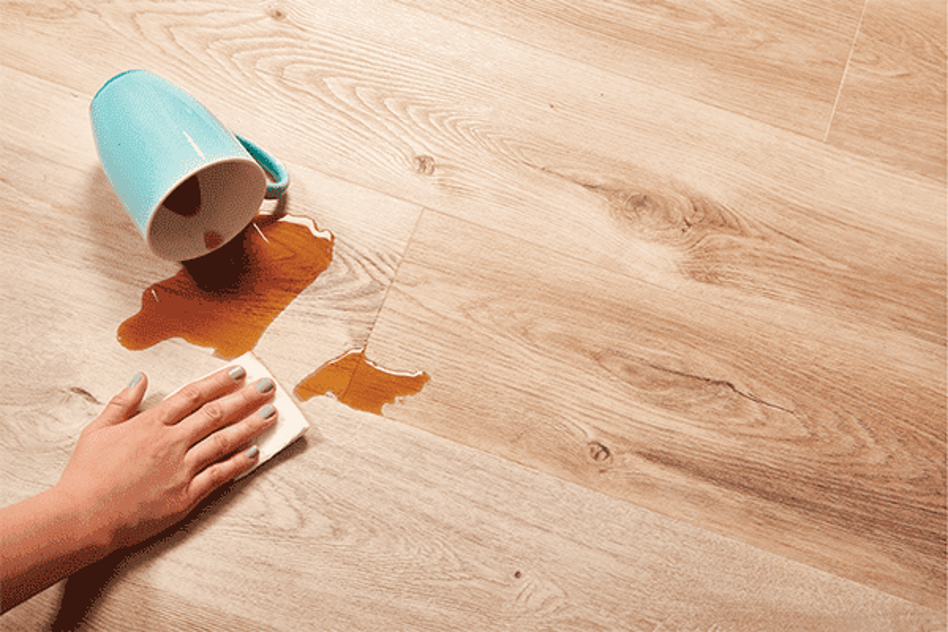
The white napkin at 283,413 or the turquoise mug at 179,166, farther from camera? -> The white napkin.
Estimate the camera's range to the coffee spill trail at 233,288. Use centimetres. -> 56.5 centimetres.
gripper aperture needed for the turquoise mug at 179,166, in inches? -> 3.2 inches.
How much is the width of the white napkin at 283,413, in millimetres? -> 89 millimetres.
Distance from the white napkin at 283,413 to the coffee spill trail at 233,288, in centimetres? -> 9.9 centimetres.
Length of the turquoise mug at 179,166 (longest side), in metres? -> 0.128 metres.
